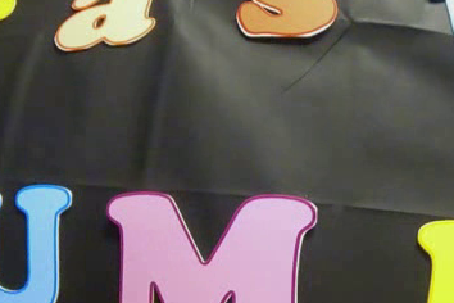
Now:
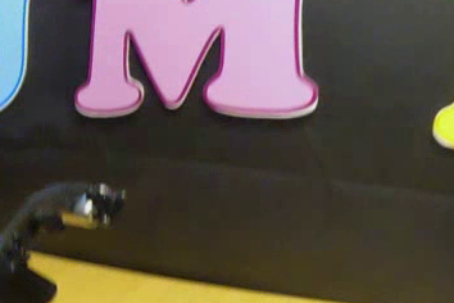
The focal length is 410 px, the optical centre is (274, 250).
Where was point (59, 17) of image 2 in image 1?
[88, 245]
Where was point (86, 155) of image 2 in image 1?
out of view
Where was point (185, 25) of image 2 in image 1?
[201, 284]
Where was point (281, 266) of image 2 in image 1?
out of view
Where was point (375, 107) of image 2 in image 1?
out of view
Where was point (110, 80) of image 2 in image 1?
out of view
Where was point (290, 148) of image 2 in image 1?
out of view
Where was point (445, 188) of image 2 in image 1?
out of view
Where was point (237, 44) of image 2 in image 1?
out of view
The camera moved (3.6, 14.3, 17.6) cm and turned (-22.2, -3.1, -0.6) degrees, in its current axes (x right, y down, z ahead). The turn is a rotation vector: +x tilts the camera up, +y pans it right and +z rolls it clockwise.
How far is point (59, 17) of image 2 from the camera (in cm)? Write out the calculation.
Same point in image 1: (88, 245)
Lens distortion: too large to triangulate
Estimated depth ≈ 46.4 cm
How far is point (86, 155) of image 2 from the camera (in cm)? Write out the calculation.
Same point in image 1: out of view, so can't triangulate
Estimated depth ≈ 57.8 cm
